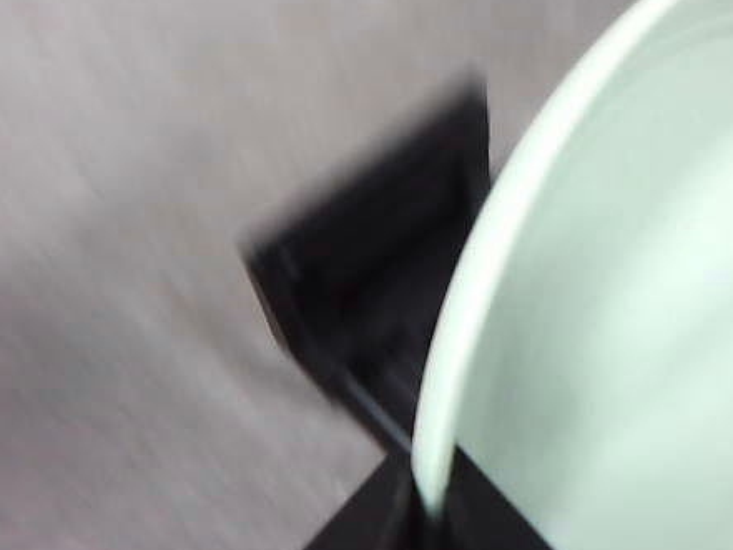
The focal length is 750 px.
Find the depth of the pale green plate at (710, 364). I need it in inches. A rough figure will do.
=> 7 inches
In this picture, how far from the camera is pixel (108, 221)? I need it in inches. A rough figure will do.
=> 14 inches
What distance separates pixel (546, 313) from the camera? I need it in inches. A rough figure will do.
=> 6 inches
If you measured from the camera, would pixel (637, 358) or pixel (158, 402) be closer?
=> pixel (637, 358)
what is distance of pixel (52, 49) to the camera
I need it in inches. A rough figure will do.
=> 16 inches
Find the real distance, not the image one, between pixel (158, 402) and pixel (546, 313). I need it in inches. A rough figure will do.
=> 9 inches
Check which of pixel (288, 427) and pixel (102, 163) is farther from the camera.
=> pixel (102, 163)
